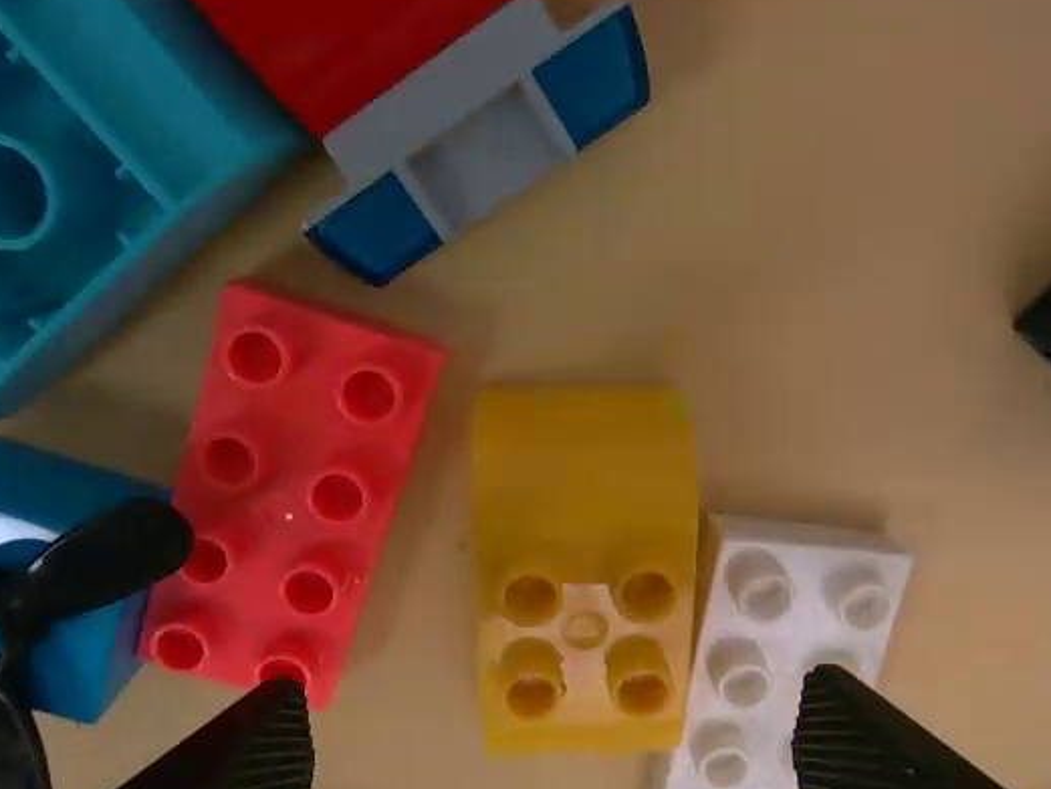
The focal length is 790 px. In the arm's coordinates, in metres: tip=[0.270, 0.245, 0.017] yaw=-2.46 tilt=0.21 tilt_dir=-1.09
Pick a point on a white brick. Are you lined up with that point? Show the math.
White brick: at (767, 685)
Spot straight below the gripper: (549, 627)
Offset right in the image ≈ 0.036 m
Offset up in the image ≈ -0.016 m
Image right, in the arm's axes = (cos(yaw), sin(yaw)) = (cos(-2.46), sin(-2.46)) = (-0.777, -0.630)
Image up, in the arm's axes = (-sin(yaw), cos(yaw)) = (0.630, -0.777)
Move = offset right * image right + offset up * image up = 0.036 * (-0.777, -0.630) + (-0.016) * (0.630, -0.777) = (-0.038, -0.010) m
New position = tip + move = (0.270, 0.245) + (-0.038, -0.010) = (0.232, 0.235) m
Length of the move = sqrt((-0.038)^2 + (-0.010)^2) = 0.039 m
Lined up (within 0.02 m)? 0.039 >= 0.02, so no
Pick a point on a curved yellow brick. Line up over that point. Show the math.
Curved yellow brick: at (586, 564)
Spot straight below the gripper: (549, 627)
Offset right in the image ≈ 0.005 m
Offset up in the image ≈ 0.010 m
Image right, in the arm's axes = (cos(yaw), sin(yaw)) = (cos(-2.46), sin(-2.46)) = (-0.777, -0.630)
Image up, in the arm's axes = (-sin(yaw), cos(yaw)) = (0.630, -0.777)
Move = offset right * image right + offset up * image up = 0.005 * (-0.777, -0.630) + 0.010 * (0.630, -0.777) = (0.002, -0.011) m
New position = tip + move = (0.270, 0.245) + (0.002, -0.011) = (0.272, 0.234) m
Length of the move = sqrt(0.002^2 + (-0.011)^2) = 0.011 m
Lined up to begin with (within 0.02 m)? 0.011 < 0.02, so yes
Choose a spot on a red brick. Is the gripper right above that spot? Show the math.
Red brick: at (293, 481)
Spot straight below the gripper: (549, 627)
Offset right in the image ≈ -0.038 m
Offset up in the image ≈ 0.021 m
Image right, in the arm's axes = (cos(yaw), sin(yaw)) = (cos(-2.46), sin(-2.46)) = (-0.777, -0.630)
Image up, in the arm's axes = (-sin(yaw), cos(yaw)) = (0.630, -0.777)
Move = offset right * image right + offset up * image up = -0.038 * (-0.777, -0.630) + 0.021 * (0.630, -0.777) = (0.043, 0.008) m
New position = tip + move = (0.270, 0.245) + (0.043, 0.008) = (0.313, 0.253) m
Length of the move = sqrt(0.043^2 + 0.008^2) = 0.044 m
Lined up (within 0.02 m)? 0.044 >= 0.02, so no
